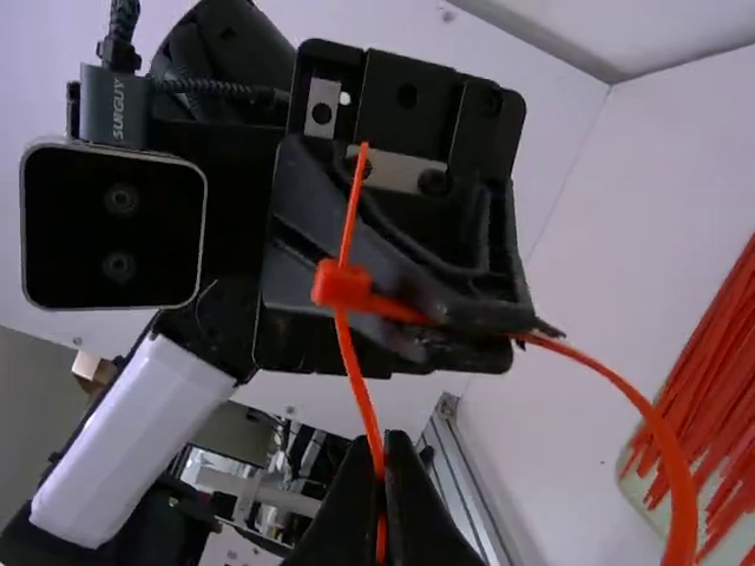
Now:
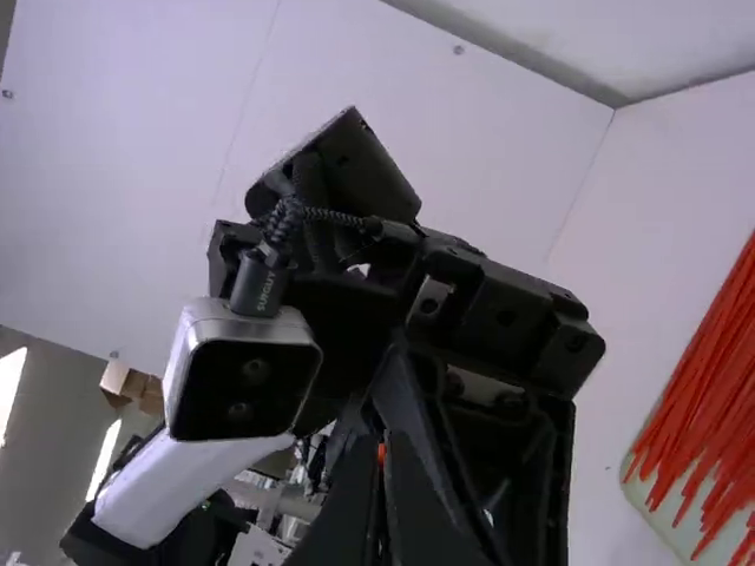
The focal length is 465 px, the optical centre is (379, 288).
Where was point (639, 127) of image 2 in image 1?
[637, 105]
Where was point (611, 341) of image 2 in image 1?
[606, 329]
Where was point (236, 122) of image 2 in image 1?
hidden
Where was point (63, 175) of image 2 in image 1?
[13, 146]
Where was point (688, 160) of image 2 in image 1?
[690, 139]
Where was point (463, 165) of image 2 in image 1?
hidden
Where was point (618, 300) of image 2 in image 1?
[614, 286]
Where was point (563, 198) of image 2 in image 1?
[554, 179]
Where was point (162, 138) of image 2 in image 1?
hidden
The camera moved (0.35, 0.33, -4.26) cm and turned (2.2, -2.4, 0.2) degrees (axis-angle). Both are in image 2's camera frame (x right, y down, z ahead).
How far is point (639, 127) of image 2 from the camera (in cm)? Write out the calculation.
Same point in image 1: (637, 105)
Lens distortion: small
With the camera's turn undone = (637, 105) rotated by (-2.2, 2.4, -0.2) degrees = (658, 120)
Disparity in x = 658 - 639 = 19 px
Pixels from centre = 658 - 379 = 279 px
Depth = (focal length × move right - pixels from centre × move ahead) / disparity = (465 × 0.35 - 279 × (-4.26)) / 19 = (162.75 - (-1188.54)) / 19 = 1351.29 / 19 = 71.1 cm
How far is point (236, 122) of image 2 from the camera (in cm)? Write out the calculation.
Same point in image 1: hidden, so can't triangulate
Depth ≈ 77.4 cm
